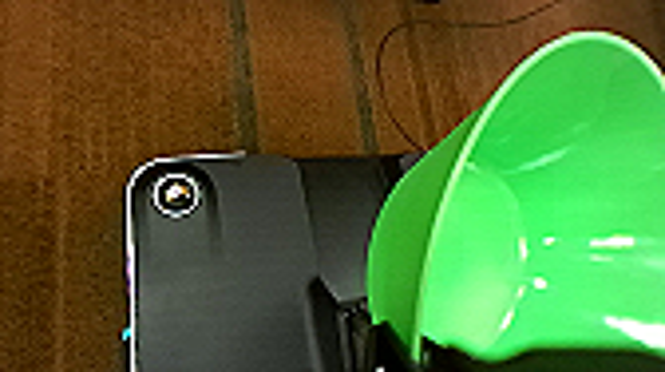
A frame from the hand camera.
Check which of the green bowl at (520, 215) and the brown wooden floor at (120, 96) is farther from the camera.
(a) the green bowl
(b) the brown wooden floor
b
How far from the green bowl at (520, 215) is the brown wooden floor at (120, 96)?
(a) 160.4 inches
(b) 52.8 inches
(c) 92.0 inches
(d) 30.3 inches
d
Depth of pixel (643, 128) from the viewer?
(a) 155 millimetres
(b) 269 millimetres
a
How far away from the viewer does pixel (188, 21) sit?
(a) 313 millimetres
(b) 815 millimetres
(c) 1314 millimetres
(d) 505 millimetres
b
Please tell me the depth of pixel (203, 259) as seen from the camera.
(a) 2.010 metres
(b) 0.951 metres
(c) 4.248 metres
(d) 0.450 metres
d
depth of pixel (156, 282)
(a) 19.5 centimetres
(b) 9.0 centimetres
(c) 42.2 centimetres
c
